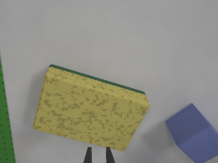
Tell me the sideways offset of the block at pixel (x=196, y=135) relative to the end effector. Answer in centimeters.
Looks like 9.0 centimeters right.

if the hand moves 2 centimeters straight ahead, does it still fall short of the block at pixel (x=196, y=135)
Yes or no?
yes

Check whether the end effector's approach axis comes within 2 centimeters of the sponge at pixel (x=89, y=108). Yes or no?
yes

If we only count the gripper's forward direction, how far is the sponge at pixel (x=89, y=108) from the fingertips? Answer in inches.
2.1 inches from the fingertips.

